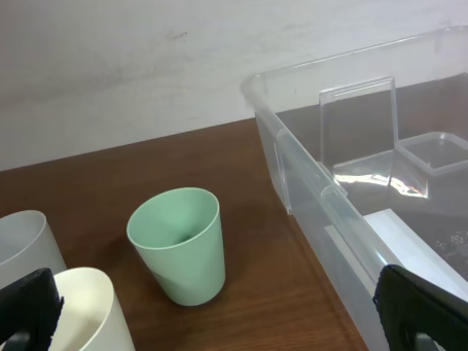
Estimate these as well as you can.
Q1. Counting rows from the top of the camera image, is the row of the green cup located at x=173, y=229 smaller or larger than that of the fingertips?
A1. smaller

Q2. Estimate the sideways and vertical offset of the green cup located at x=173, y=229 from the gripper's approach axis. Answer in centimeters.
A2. 4.5 left, 12.2 down

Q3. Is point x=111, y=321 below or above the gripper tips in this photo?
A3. below

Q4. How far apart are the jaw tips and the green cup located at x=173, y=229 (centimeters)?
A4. 23.0

